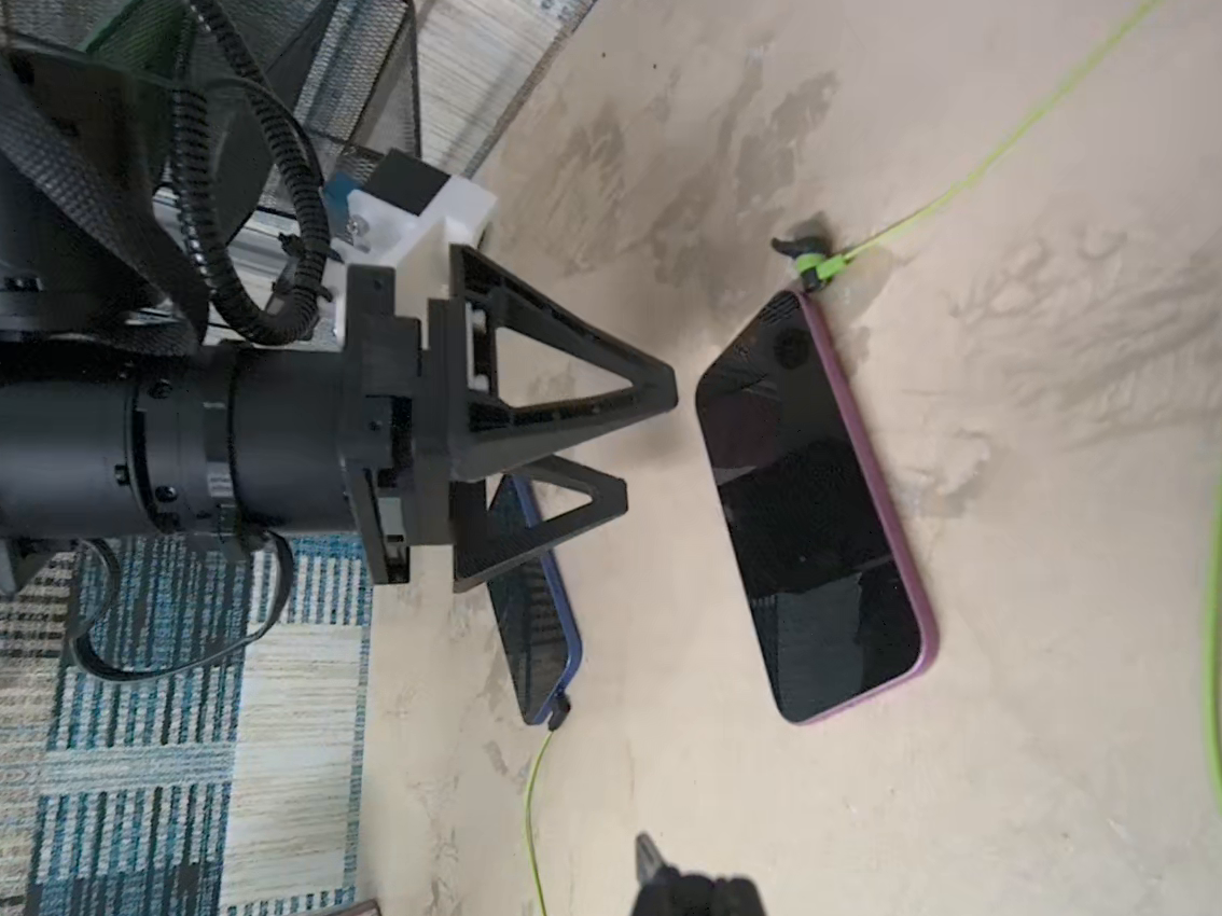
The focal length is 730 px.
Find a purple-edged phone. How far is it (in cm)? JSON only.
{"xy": [839, 609], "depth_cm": 25.9}
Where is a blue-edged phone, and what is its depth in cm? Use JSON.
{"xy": [538, 630], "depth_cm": 43.7}
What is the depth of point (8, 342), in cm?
20.7
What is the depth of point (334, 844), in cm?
77.4
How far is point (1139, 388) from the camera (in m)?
0.19
